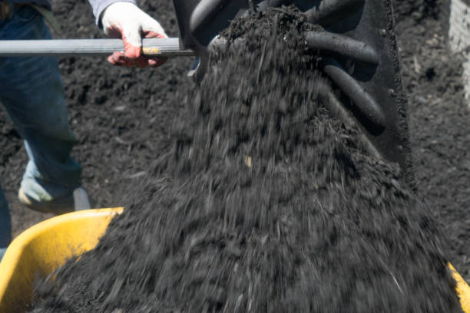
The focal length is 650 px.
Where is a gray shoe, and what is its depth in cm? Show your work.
Location: (57, 202)
Edge pixels: (21, 202), (89, 202)
Size in the image = 89 − 21 = 68 px
Real size ≈ 25.0 cm
Distance = focal length × real size ÷ size in the image = 650 × 25.0 ÷ 68 = 239.0 cm
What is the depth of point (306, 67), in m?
1.577
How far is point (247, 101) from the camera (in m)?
1.535
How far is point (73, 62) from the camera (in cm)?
285.2
